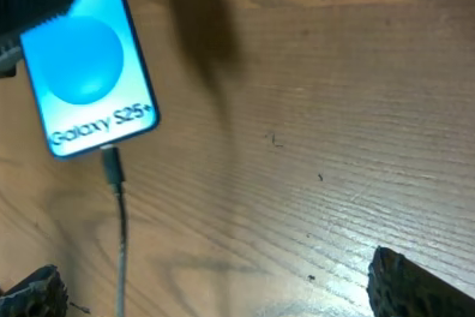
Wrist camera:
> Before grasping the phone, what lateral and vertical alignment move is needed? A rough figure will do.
Left: 8 cm; up: 2 cm.
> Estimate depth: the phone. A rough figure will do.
Approx. 24 cm.
